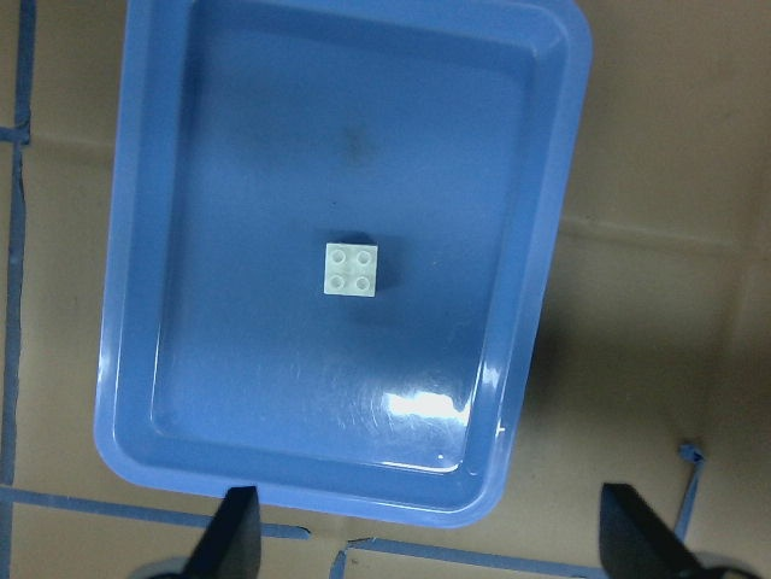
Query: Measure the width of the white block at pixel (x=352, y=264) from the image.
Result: approx. 3.1 cm
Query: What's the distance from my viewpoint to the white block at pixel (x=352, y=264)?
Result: approx. 34.7 cm
